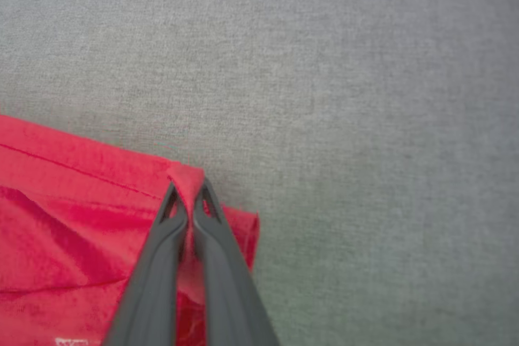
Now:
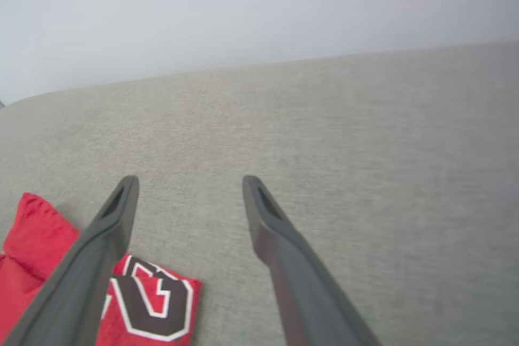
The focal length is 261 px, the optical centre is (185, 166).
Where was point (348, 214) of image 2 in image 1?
[240, 89]
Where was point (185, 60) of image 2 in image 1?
out of view
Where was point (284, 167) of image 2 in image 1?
[175, 35]
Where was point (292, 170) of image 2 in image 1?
[184, 38]
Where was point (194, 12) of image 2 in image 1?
out of view
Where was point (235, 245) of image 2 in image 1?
[113, 138]
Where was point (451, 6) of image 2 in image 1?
out of view
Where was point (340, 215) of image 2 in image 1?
[231, 91]
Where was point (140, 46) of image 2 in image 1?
out of view
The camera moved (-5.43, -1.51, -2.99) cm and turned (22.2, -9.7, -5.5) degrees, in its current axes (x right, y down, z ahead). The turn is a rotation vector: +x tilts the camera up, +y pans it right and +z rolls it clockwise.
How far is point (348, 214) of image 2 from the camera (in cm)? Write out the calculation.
Same point in image 1: (240, 89)
Lens distortion: small
With the camera's turn undone = (240, 89) rotated by (-22.2, 9.7, 5.5) degrees = (289, 199)
Disparity in x = 289 - 348 = -59 px
Pixels from centre = 289 - 185 = 104 px
Depth = (focal length * move right - pixels from centre * move ahead) / disparity = (261 * (-5.43) - 104 * (-2.99)) / (-59) = (-1417.23 - (-310.96)) / (-59) = -1106.27 / (-59) = 18.8 cm
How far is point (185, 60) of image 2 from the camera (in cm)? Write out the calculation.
Same point in image 1: out of view, so can't triangulate
Estimated depth: about 57.3 cm
